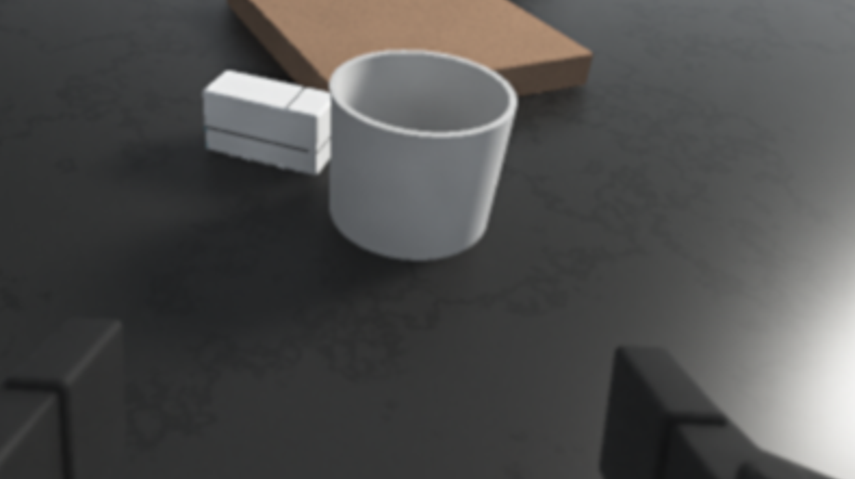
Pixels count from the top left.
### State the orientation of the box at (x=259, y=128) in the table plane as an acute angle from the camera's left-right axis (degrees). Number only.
15

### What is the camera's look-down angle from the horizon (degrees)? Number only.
37

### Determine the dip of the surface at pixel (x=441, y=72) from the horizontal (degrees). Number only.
88

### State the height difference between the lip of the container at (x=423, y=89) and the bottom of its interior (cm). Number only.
5

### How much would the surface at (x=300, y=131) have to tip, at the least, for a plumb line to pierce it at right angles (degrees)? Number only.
90

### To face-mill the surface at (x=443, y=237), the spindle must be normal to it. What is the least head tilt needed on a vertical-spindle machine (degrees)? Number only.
87

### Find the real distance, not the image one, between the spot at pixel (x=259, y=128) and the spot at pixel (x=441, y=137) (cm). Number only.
11

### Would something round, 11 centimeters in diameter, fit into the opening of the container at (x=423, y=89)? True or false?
False

